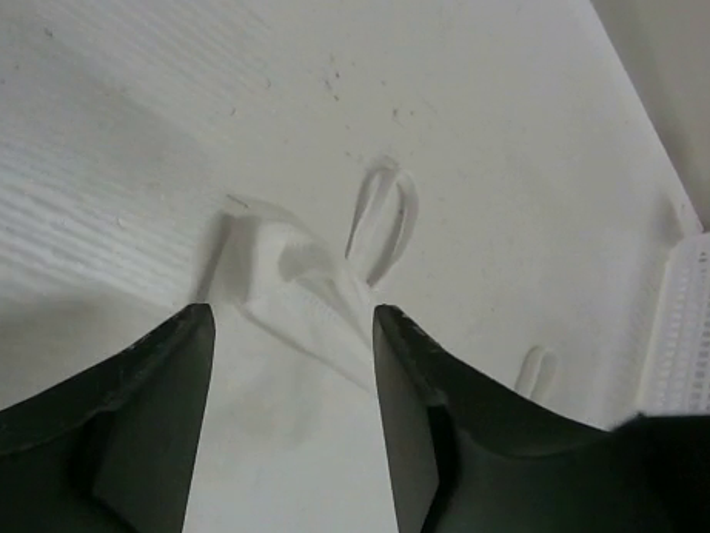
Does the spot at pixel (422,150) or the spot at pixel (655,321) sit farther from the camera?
The spot at pixel (655,321).
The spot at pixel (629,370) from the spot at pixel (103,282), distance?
0.499 m.
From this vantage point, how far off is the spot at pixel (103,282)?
0.161 m.
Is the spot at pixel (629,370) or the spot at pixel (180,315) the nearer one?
The spot at pixel (180,315).
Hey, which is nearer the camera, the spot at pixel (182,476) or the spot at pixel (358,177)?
The spot at pixel (182,476).
